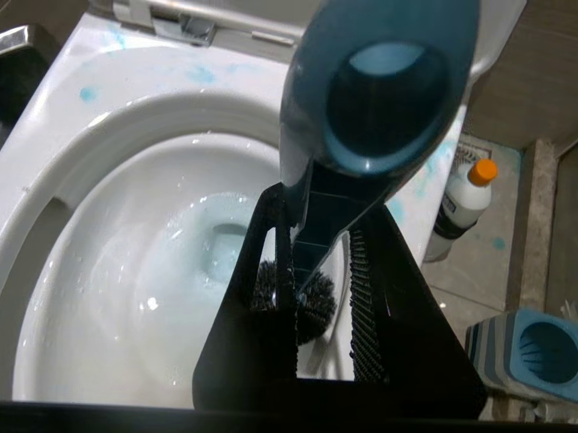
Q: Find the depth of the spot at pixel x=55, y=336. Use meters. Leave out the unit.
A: 0.358
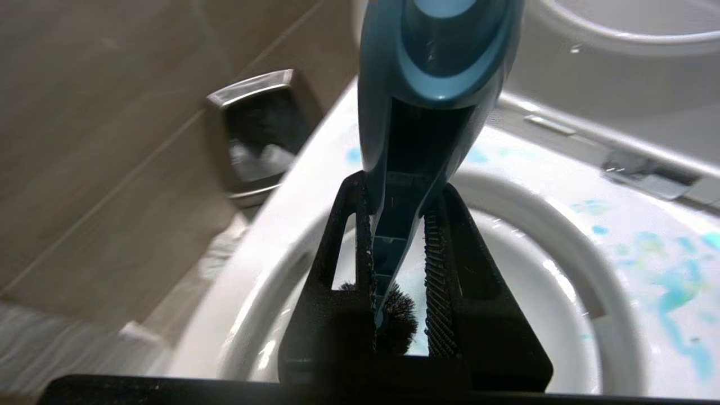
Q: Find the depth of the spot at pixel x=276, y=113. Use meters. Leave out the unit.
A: 0.632
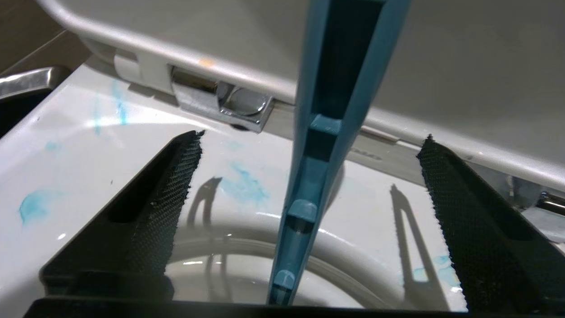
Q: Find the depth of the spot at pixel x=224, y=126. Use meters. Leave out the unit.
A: 0.179
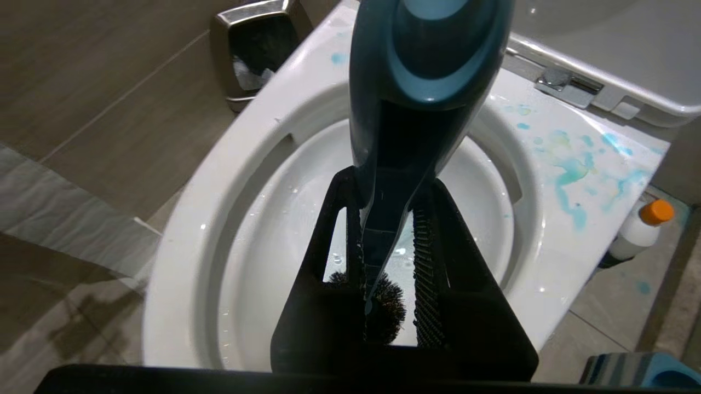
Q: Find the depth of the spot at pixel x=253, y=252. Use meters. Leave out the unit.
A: 0.400
